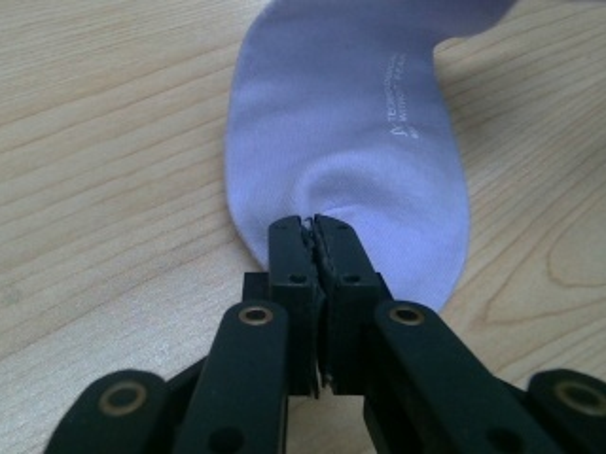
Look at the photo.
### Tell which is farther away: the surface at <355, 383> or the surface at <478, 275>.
the surface at <478, 275>

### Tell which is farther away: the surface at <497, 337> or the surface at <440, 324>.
the surface at <497, 337>

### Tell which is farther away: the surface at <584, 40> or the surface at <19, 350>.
the surface at <584, 40>

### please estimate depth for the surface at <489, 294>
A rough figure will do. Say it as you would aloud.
thirteen centimetres

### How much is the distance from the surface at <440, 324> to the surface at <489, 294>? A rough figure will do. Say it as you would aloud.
seven centimetres

